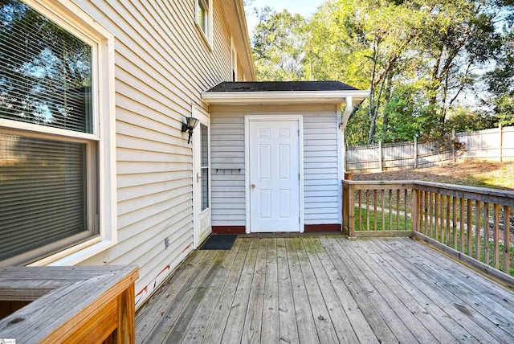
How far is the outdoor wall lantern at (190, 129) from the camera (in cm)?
341.0
